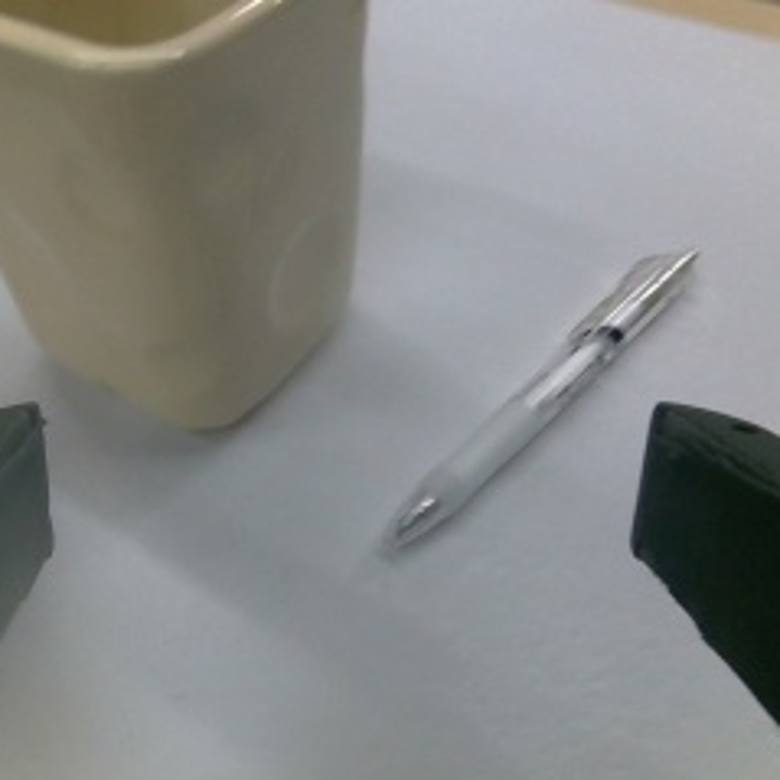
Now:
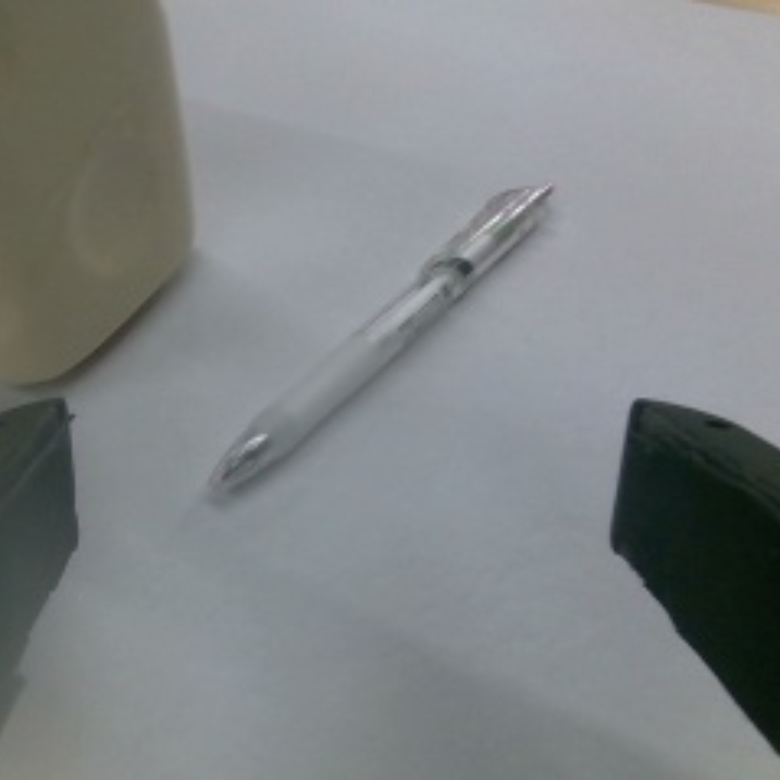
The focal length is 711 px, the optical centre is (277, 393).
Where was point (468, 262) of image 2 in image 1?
[618, 330]
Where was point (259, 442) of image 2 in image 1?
[430, 504]
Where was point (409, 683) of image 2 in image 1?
[585, 754]
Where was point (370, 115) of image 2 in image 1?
[506, 166]
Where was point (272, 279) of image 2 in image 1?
[423, 333]
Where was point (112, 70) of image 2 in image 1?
[324, 149]
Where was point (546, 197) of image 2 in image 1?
[691, 263]
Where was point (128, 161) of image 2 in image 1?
[320, 229]
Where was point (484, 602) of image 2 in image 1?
[653, 679]
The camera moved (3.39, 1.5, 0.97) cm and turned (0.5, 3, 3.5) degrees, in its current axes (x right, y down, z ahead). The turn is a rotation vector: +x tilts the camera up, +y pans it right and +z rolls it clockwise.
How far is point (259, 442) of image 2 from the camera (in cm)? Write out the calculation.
Same point in image 1: (430, 504)
Lens distortion: small
With the camera's turn undone = (430, 504) rotated by (-0.5, -3, -3.5) degrees = (398, 501)
Shift in x = 398 - 259 = 139 px
Pixels from centre = 398 - 277 = 121 px
Depth = (focal length * move right - pixels from centre * move ahead) / shift = (711 * 3.39 - 121 * 0.97) / 139 = (2410.29 - 117.37) / 139 = 2292.92 / 139 = 16.5 cm
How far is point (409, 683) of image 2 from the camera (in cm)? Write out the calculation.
Same point in image 1: (585, 754)
Lens distortion: small
With the camera's turn undone = (585, 754) rotated by (-0.5, -3, -3.5) degrees = (564, 736)
Shift in x = 564 - 409 = 155 px
Pixels from centre = 564 - 277 = 287 px
Depth = (focal length * move right - pixels from centre * move ahead) / shift = (711 * 3.39 - 287 * 0.97) / 155 = (2410.29 - 278.39) / 155 = 2131.9 / 155 = 13.8 cm
